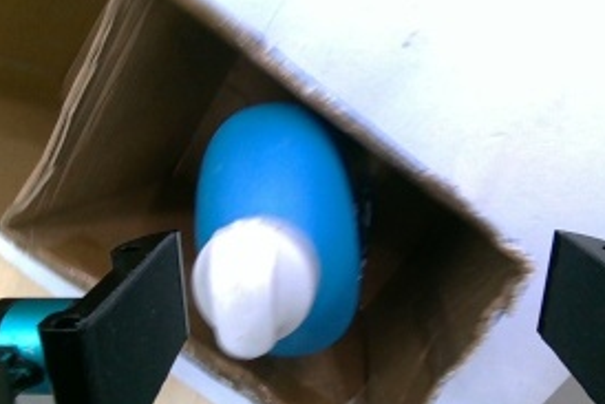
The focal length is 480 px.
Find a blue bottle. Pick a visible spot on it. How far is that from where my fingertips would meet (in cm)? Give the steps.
Where the fingertips would meet: at (363, 279), depth ~ 11.4 cm
Blue bottle: at (281, 241), depth ~ 12.3 cm
Ahead = object depth - fingertip depth = 12.3 - 11.4 = 0.9 cm
Right of the fingertips ~ -2.0 cm
Down from the fingertips ~ -0.9 cm
Distance = sqrt(ahead**2 + right**2 + down**2) = sqrt(0.9**2 + (-2.0)**2 + (-0.9)**2) = 2.4 cm
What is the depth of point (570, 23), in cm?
27.9
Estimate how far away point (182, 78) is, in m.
0.227
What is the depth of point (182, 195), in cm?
29.3
